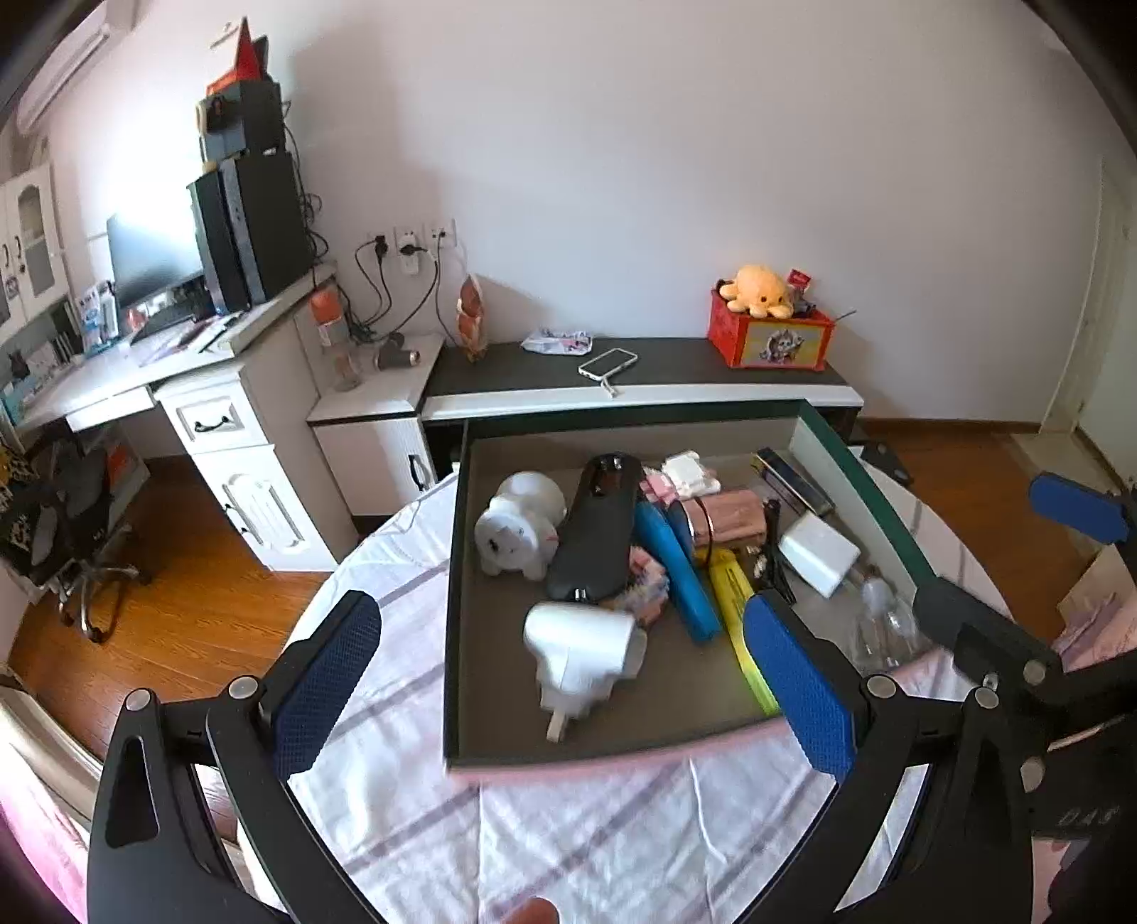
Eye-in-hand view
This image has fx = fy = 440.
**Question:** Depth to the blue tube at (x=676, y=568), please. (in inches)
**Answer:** 9.6 inches

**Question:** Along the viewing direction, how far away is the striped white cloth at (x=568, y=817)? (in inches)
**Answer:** 6.3 inches

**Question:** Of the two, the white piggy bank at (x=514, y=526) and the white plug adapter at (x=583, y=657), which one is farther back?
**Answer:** The white piggy bank

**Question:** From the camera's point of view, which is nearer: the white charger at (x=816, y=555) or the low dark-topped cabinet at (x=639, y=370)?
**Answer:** The white charger

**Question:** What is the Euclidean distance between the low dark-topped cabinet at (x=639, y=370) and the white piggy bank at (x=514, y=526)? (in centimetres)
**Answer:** 92.3 centimetres

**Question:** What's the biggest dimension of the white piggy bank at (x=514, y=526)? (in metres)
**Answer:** 0.065 metres

